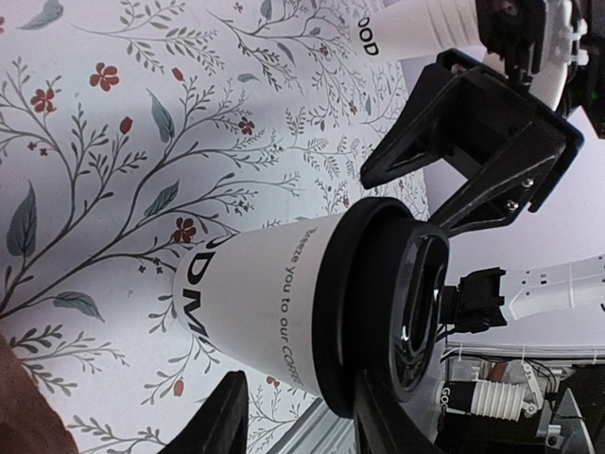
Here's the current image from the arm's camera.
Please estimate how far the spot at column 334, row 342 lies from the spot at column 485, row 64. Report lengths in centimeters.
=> Around 17.2cm
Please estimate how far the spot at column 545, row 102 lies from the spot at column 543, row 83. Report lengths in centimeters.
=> Around 1.1cm
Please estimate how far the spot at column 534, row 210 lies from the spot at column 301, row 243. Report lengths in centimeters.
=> Around 15.8cm
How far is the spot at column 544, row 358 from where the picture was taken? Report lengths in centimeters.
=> Around 54.7cm
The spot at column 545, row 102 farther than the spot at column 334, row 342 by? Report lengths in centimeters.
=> Around 4.0cm
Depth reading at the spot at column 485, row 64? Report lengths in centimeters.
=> Around 15.1cm
